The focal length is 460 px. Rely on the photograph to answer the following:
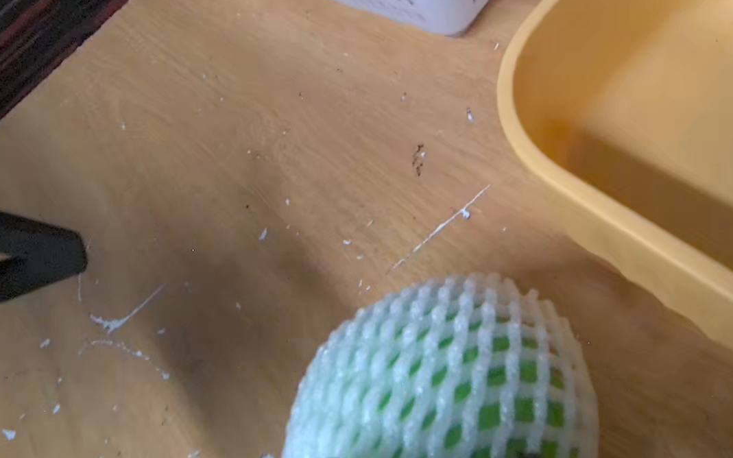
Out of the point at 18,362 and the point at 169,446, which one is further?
the point at 18,362

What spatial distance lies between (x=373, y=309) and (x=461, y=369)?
0.033 metres

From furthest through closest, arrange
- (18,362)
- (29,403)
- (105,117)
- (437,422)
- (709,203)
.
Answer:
(105,117) > (18,362) > (29,403) > (709,203) > (437,422)

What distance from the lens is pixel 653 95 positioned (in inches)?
7.45

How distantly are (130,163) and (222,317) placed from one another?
166mm

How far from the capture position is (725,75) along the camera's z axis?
0.179m

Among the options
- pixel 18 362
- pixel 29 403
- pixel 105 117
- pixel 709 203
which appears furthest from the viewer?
pixel 105 117

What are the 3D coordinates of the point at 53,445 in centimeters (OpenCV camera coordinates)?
(-15.8, 10.3, 25.8)

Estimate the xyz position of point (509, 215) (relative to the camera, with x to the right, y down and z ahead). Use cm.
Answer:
(6.5, -0.6, 20.1)

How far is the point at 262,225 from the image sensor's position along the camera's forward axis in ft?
0.869

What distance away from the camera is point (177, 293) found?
26.9 cm

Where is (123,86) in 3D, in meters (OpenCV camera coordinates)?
(-0.202, -0.113, 0.413)

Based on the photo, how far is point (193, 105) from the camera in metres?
0.352

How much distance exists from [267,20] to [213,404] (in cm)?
26.8

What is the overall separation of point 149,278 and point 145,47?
237 mm

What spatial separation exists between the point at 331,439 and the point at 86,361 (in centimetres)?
22.2

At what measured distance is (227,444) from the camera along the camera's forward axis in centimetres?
21.3

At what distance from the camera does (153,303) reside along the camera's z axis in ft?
0.899

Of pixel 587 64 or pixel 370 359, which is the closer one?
pixel 370 359

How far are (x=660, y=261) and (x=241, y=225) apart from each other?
0.710 feet

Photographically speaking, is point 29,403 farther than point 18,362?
No

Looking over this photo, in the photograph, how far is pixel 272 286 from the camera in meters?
0.242

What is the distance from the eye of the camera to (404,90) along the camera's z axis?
266 mm
